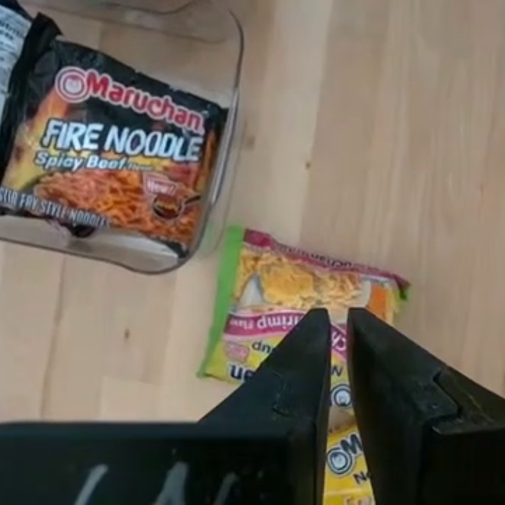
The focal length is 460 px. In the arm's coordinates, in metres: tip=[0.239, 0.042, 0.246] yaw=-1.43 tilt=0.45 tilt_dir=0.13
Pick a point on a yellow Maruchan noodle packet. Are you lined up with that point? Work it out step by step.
Yellow Maruchan noodle packet: pixel (281, 279)
Going straight down, the gripper lands at: (310, 314)
Offset right in the picture: about -0.022 m
Offset up in the picture: about 0.026 m
Picture right, in the arm's axes = (cos(yaw), sin(yaw)) = (cos(-1.43), sin(-1.43)) = (0.140, -0.990)
Picture up, in the arm's axes = (-sin(yaw), cos(yaw)) = (0.990, 0.140)
Move = offset right * picture right + offset up * picture up = -0.022 * (0.140, -0.990) + 0.026 * (0.990, 0.140) = (0.023, 0.025) m
Goal = tip + move = (0.239, 0.042) + (0.023, 0.025) = (0.262, 0.067) m
Distance to move = sqrt(0.023^2 + 0.025^2) = 0.034 m
Lined up (within 0.02 m)? 0.034 >= 0.02, so no
